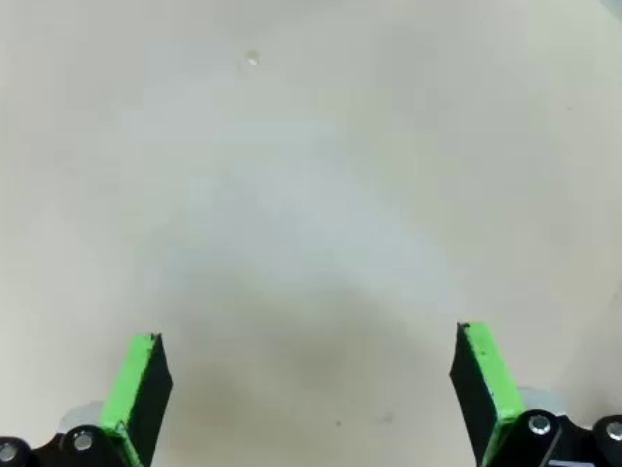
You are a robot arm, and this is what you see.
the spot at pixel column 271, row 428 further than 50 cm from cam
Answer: nope
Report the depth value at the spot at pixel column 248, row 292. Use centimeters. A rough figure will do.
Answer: 25
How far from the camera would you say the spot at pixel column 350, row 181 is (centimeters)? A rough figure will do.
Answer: 26
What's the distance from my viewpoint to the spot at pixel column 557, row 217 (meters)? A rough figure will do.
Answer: 0.28
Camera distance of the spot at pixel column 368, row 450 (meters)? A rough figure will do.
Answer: 0.25
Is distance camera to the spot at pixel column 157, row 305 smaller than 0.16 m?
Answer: nope
